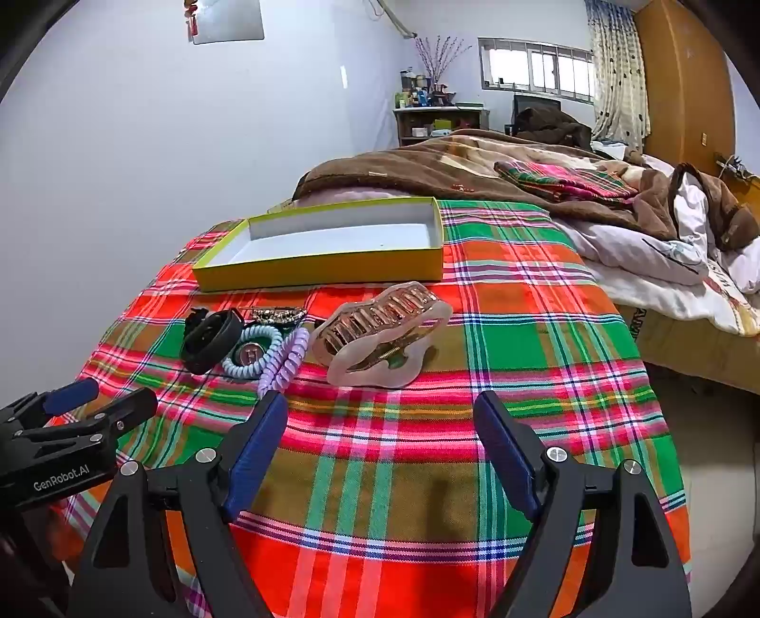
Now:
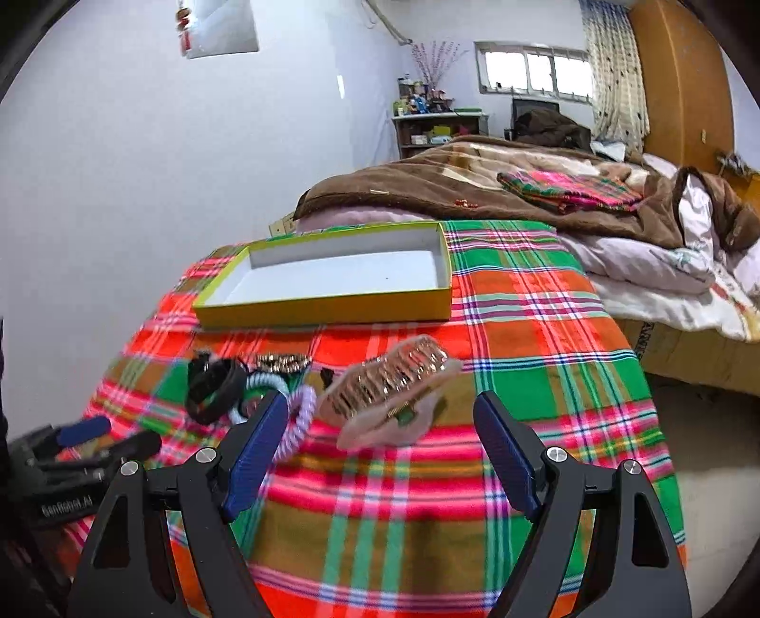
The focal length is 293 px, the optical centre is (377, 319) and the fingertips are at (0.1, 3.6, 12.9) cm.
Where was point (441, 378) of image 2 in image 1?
[430, 320]
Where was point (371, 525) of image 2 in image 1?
[358, 466]
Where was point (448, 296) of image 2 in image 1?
[440, 258]
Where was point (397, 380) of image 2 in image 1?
[388, 317]
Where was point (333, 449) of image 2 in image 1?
[323, 391]
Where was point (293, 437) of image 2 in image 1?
[282, 379]
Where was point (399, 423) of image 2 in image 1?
[389, 367]
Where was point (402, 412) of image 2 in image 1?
[392, 356]
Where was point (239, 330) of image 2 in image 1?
[237, 291]
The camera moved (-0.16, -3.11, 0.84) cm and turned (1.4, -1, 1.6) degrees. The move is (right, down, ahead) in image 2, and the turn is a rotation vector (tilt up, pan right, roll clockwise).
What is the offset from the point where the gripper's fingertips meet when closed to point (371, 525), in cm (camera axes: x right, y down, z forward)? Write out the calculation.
Same point in image 1: (358, 466)
Lens distortion: too large to triangulate
Depth by eye ≈ 13.0 cm
Right of the camera ≈ -0.4 cm
Down from the camera ≈ 11.2 cm
Offset = (right, down, depth) - fingertips = (-0.4, 11.2, 13.0) - (0.1, 3.6, 12.9) = (-0.5, 7.6, 0.1) cm
Between the fingers? no
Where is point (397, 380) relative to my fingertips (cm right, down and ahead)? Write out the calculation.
Same point in image 1: (388, 317)
Lens distortion: small
Without the rotation = (388, 317) rotated by (-1.4, 1, -1.6) degrees = (393, 324)
Disparity in y = 324 - 380 = -56 px
Pixels from centre = 324 - 319 = 5 px
Depth = (focal length * move down - pixels from centre * move ahead) / disparity = (293 * (-3.11) - 5 * 0.84) / (-56) = (-911.23 - 4.2) / (-56) = -915.43 / (-56) = 16.3 cm
Right of the camera = (x - centre x) * depth / focal length = (397 - 377) * 16.3 / 293 = 1.1 cm
Down from the camera = (y - centre y) * depth / focal length = (380 - 319) * 16.3 / 293 = 3.4 cm
Offset = (right, down, depth) - fingertips = (1.1, 3.4, 16.3) - (0.1, 3.6, 12.9) = (1.0, -0.2, 3.4) cm
Between the fingers? no
